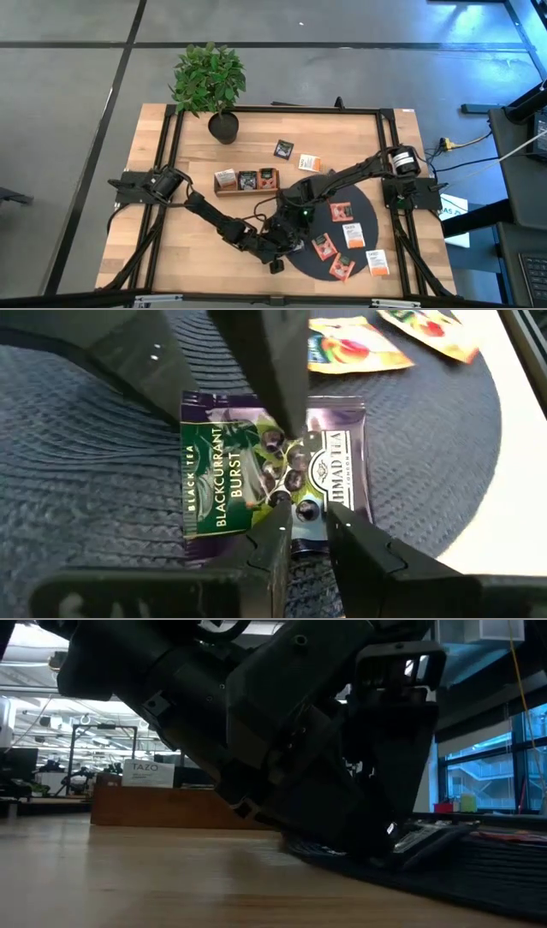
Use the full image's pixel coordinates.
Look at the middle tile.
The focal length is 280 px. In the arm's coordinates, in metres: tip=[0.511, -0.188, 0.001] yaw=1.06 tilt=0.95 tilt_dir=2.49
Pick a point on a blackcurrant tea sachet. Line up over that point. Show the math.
Blackcurrant tea sachet: pixel (256, 472)
Spot straight below the gripper: (301, 514)
Gap right in the picture ≈ -0.020 m
Gap up in the picture ≈ 0.009 m
Picture right, in the arm's axes = (cos(yaw), sin(yaw)) = (cos(1.06), sin(1.06)) = (0.489, 0.872)
Picture up, in the arm's axes = (-sin(yaw), cos(yaw)) = (-0.872, 0.489)
Move = gap right * picture right + gap up * picture up = -0.020 * (0.489, 0.872) + 0.009 * (-0.872, 0.489) = (-0.018, -0.013) m
New position = tip + move = (0.511, -0.188) + (-0.018, -0.013) = (0.493, -0.201) m
Distance to move = sqrt((-0.018)^2 + (-0.013)^2) = 0.022 m
Lined up to begin with (within 0.02 m)? 0.022 >= 0.02, so no
